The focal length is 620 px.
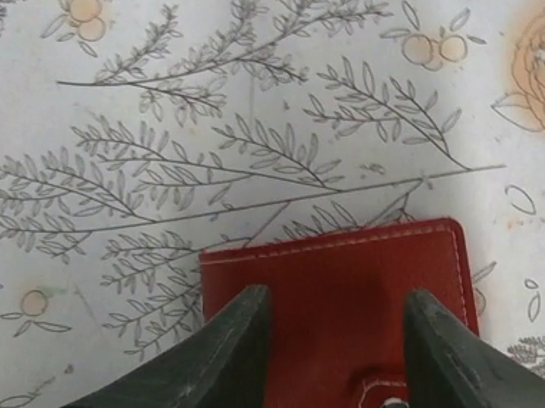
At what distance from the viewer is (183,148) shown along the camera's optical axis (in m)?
0.195

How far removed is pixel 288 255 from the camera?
0.168 m

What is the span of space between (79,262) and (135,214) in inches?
0.89

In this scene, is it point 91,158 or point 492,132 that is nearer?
point 492,132

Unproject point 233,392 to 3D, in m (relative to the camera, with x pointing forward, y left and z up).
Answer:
(0.099, 0.006, -0.030)

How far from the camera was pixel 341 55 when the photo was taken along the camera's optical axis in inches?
7.44

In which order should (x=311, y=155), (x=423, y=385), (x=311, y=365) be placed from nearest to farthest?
(x=423, y=385), (x=311, y=365), (x=311, y=155)

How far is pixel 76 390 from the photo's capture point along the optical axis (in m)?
0.193

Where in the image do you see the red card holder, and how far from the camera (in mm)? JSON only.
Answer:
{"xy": [342, 263], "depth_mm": 165}

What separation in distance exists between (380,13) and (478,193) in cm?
6.2

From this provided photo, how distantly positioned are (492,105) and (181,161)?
9.5 centimetres

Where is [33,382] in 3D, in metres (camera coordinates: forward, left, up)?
(0.196, 0.072, -0.055)

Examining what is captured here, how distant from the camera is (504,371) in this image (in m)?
0.089

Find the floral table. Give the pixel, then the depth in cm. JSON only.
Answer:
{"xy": [12, 92], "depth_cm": 20.6}

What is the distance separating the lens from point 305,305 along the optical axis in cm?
16.6

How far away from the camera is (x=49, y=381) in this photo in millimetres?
195

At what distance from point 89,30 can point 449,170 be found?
0.120 meters

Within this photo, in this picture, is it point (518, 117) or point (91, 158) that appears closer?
point (518, 117)

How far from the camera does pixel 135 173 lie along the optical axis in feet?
0.645
